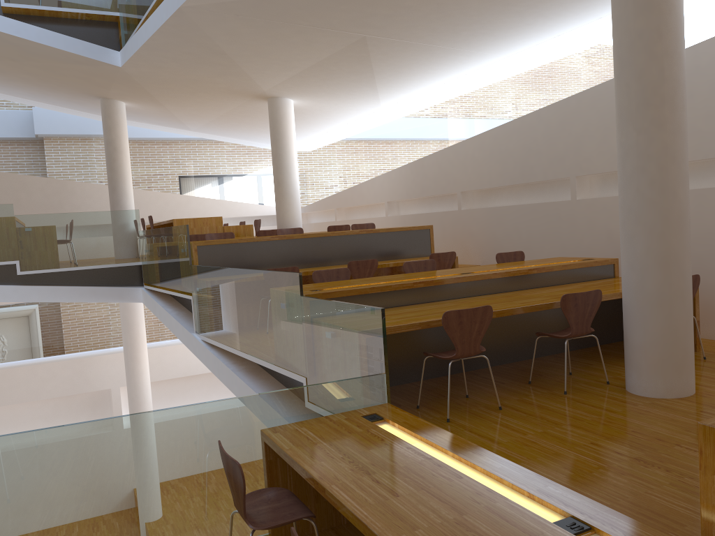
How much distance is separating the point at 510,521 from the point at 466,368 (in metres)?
3.03

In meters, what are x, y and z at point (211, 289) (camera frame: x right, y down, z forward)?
(-1.49, 0.22, 6.30)

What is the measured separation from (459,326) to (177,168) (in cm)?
1132

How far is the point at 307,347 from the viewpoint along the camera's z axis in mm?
4441

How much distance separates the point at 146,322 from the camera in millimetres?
13666

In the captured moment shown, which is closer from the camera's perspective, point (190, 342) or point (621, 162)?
point (621, 162)

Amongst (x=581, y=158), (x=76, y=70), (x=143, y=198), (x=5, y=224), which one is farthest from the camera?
(x=143, y=198)

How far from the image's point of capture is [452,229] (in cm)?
919

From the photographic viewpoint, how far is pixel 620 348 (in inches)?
218

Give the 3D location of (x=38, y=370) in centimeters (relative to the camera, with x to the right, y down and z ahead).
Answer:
(-646, 207, 1254)

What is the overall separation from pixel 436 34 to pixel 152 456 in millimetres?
5580

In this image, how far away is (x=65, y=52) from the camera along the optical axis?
8.67 m

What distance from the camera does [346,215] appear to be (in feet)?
42.5

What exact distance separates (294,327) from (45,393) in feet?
33.3

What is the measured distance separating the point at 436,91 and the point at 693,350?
251 inches

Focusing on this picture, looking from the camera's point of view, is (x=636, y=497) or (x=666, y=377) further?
(x=666, y=377)

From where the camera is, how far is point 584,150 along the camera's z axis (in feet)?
22.3

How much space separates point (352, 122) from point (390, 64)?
3.84m

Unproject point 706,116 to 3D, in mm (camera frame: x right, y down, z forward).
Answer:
(3111, -1352, 5513)

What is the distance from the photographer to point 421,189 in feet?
32.3

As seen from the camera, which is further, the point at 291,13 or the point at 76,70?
the point at 76,70

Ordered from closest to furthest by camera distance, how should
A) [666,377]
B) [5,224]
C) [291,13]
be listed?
[666,377], [291,13], [5,224]

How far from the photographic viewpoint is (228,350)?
5.99 m
